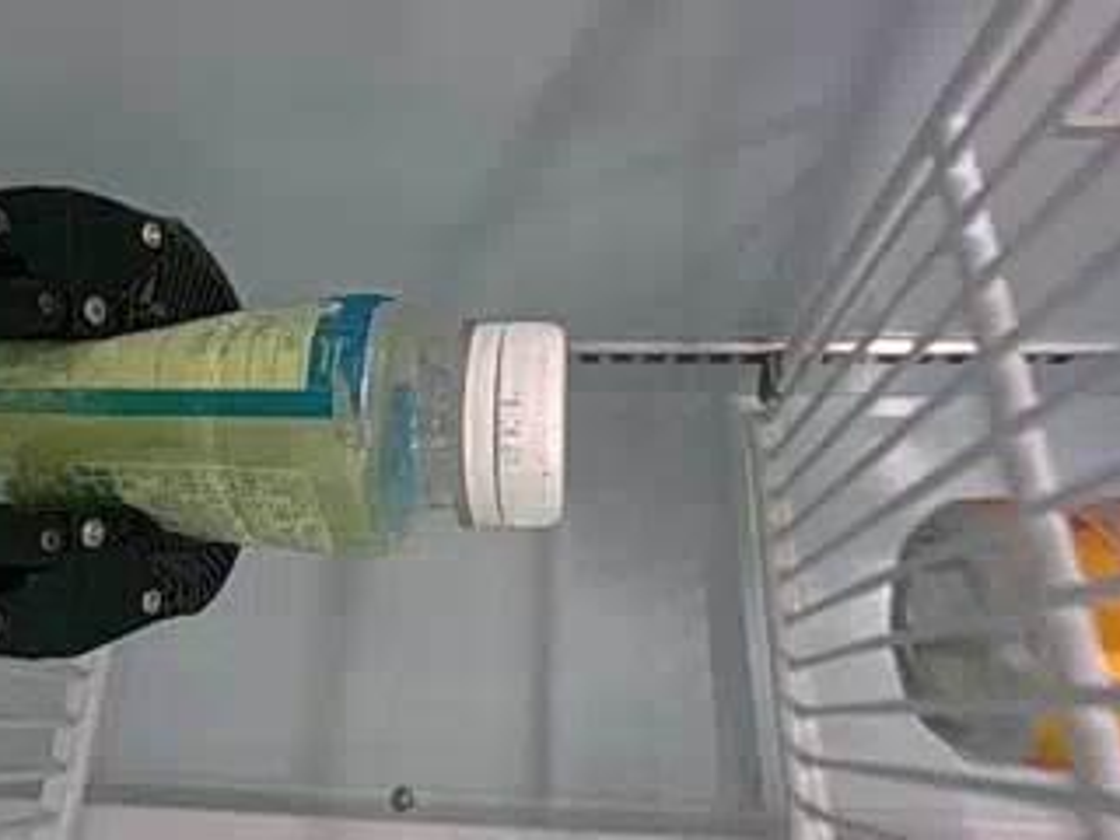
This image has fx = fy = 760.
> If the white cap seen at <516, 351> and the bottle seen at <285, 428> traded places in a tray, with the bottle seen at <285, 428> moving to where the white cap seen at <516, 351> is, which way in the image would the bottle seen at <285, 428> move, right or left? Format: JSON
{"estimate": "right"}
> If the white cap seen at <516, 351> were knocked directly away from the bottle seen at <285, 428>, would it slide toward the left or right edge of the picture? Format: JSON
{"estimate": "right"}
